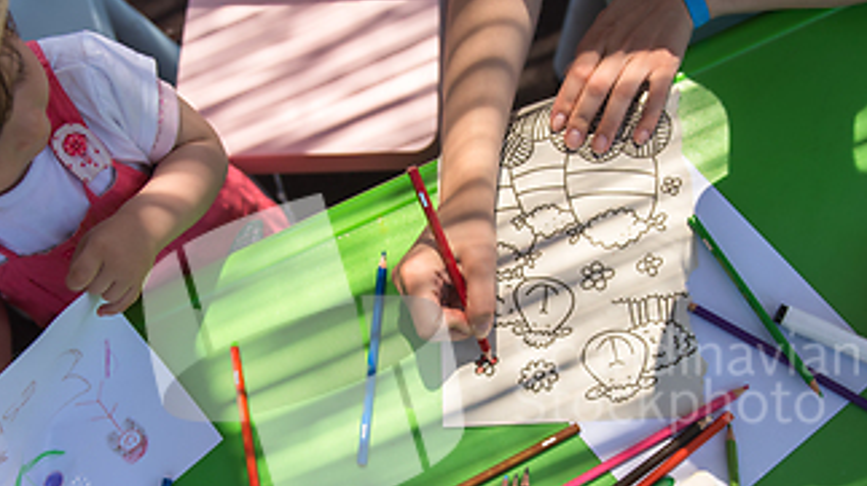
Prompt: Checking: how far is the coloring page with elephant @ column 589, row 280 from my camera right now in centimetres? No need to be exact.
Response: 77 centimetres

